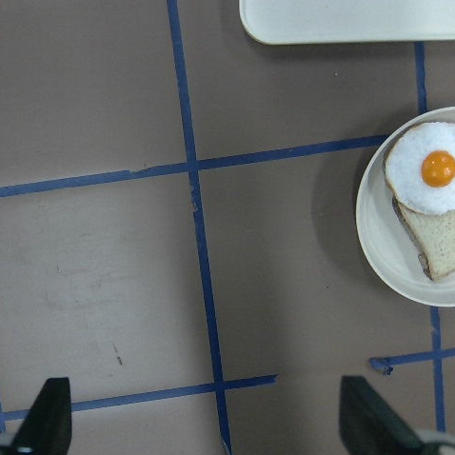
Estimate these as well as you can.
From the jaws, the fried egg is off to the right as seen in the photo.
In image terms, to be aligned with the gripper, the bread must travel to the left.
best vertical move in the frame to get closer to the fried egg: up
